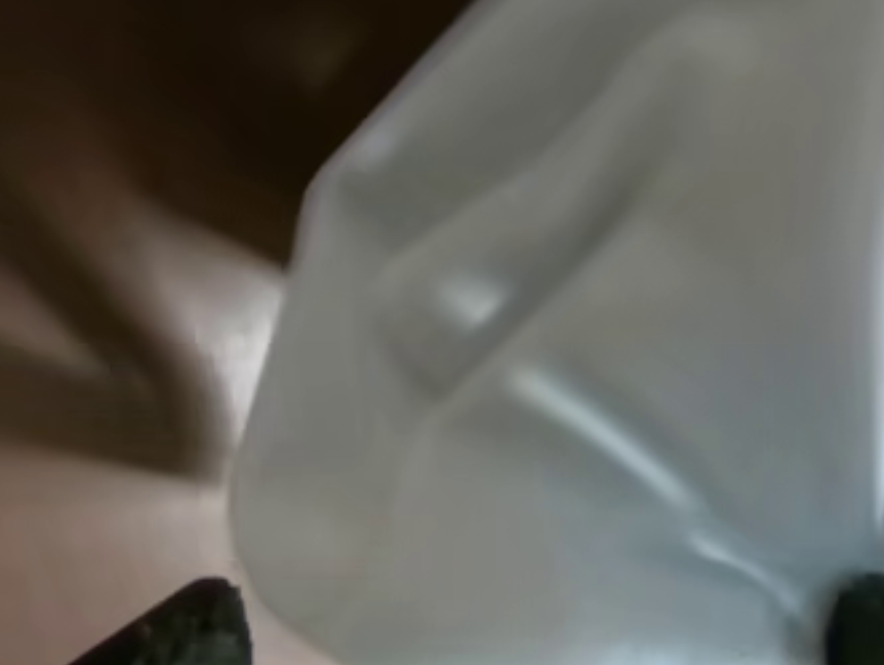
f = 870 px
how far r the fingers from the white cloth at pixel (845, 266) 5.6 centimetres.
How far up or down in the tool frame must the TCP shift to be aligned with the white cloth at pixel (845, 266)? Up by 3.0 centimetres.
